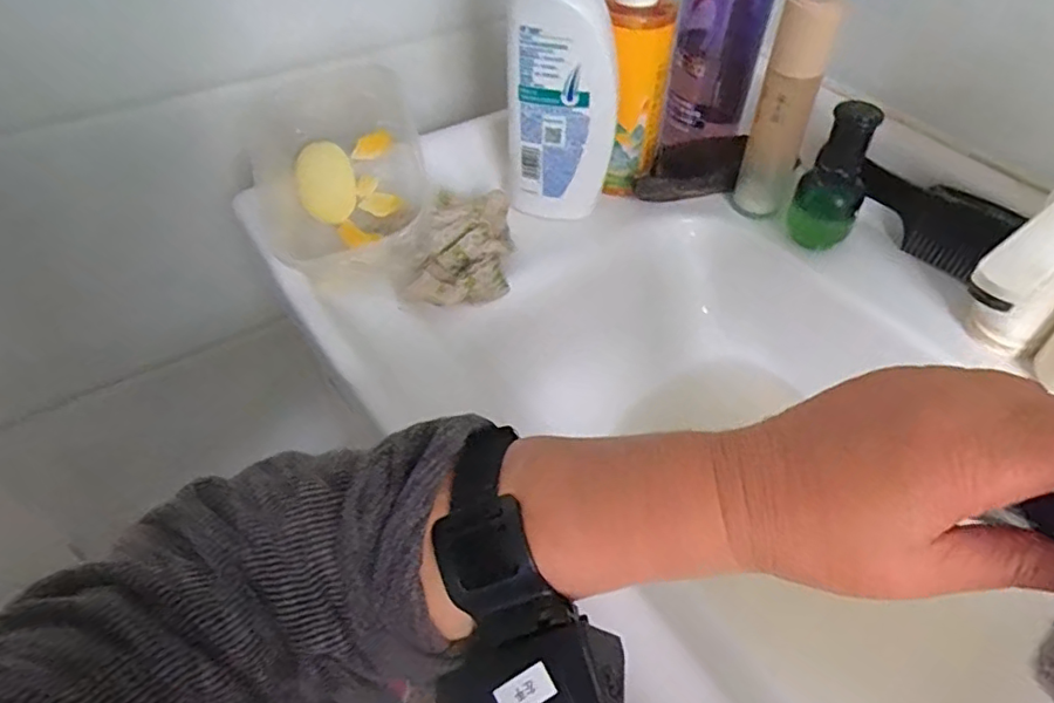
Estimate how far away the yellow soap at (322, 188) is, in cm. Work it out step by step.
Edges: (326, 140), (327, 224)
Physical span ≈ 6.1 cm
Apparent span = √((327 − 326)² + (224 − 140)²) = 84 px
Focal length ≈ 660 px
Depth = focal length × physical span ÷ apparent span = 660 × 6.1 ÷ 84 = 47.9 cm
